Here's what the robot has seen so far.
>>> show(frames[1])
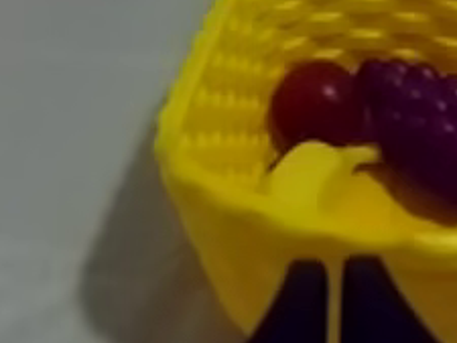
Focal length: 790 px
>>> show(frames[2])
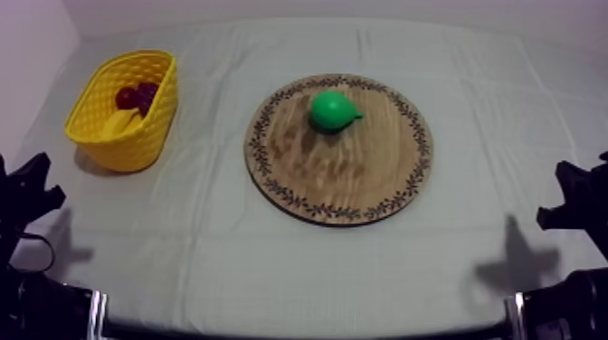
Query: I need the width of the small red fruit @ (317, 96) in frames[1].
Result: 4.7cm
